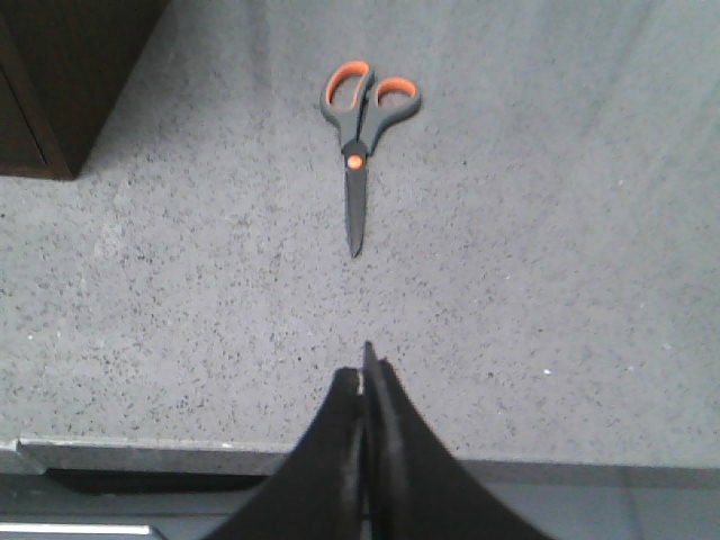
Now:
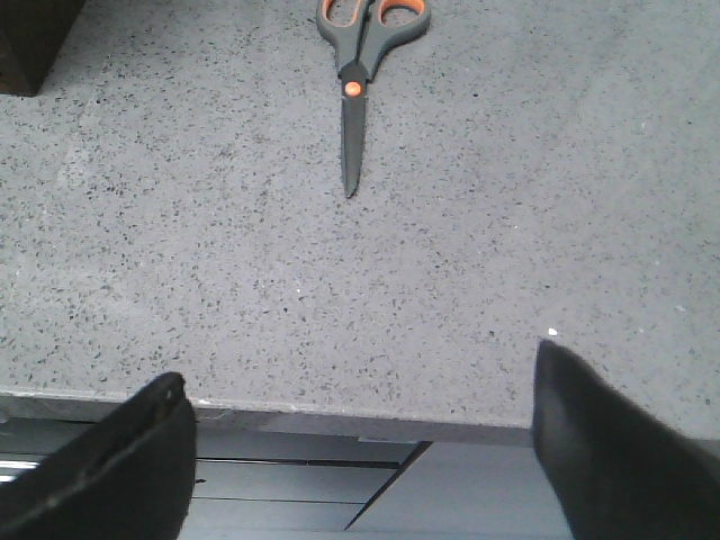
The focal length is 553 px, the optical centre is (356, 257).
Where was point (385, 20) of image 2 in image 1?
[381, 103]
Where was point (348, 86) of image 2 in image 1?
[350, 160]
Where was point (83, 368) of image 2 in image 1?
[117, 417]
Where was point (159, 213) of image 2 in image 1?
[184, 277]
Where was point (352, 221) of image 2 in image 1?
[358, 277]
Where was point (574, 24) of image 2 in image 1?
[551, 98]
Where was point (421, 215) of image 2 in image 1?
[420, 270]
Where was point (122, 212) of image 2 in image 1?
[151, 277]
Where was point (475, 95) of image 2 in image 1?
[464, 163]
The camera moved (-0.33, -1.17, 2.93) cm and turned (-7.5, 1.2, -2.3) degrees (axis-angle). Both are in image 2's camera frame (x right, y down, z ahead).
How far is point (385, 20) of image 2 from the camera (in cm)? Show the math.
Match in image 1: (381, 103)
Lens distortion: small
With the camera's turn undone = (381, 103) rotated by (7.5, -1.2, 2.3) degrees = (378, 23)
Shift in x = 378 - 385 = -7 px, too small to triangulate
Estimated depth ≈ 39.7 cm
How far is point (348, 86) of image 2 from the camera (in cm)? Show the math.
Match in image 1: (350, 160)
Lens distortion: small
With the camera's turn undone = (350, 160) rotated by (7.5, -1.2, 2.3) degrees = (344, 83)
Shift in x = 344 - 348 = -4 px, too small to triangulate
Estimated depth ≈ 34.8 cm
